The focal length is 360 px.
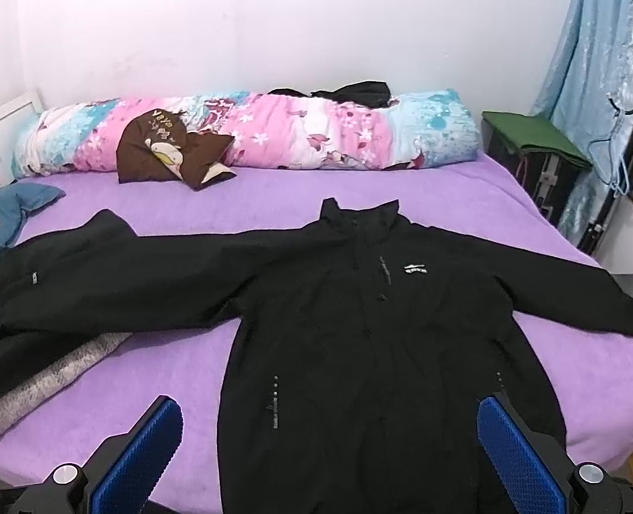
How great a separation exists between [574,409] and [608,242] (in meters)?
1.019

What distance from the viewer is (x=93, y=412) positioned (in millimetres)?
473

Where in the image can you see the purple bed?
(169, 390)

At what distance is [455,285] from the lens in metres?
0.702

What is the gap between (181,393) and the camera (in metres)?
0.519

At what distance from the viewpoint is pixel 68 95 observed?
134.6 centimetres

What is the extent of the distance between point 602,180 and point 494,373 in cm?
101.5

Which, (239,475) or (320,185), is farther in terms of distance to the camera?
(320,185)

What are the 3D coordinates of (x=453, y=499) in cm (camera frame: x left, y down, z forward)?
(-19.9, 34.6, 40.3)

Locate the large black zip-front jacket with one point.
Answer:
[380, 366]

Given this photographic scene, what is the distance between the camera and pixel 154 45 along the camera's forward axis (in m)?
1.273

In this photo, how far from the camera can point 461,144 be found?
1174mm

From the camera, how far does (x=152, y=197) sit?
3.398 feet

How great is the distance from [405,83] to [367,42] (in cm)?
25.2

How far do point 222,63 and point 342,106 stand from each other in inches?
22.70

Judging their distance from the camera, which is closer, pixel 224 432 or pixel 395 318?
pixel 224 432

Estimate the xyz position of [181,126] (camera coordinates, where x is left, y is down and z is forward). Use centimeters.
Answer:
(49.1, -49.0, 118.7)

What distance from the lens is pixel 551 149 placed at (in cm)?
107.3

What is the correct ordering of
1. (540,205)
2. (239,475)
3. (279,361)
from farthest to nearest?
(540,205), (279,361), (239,475)
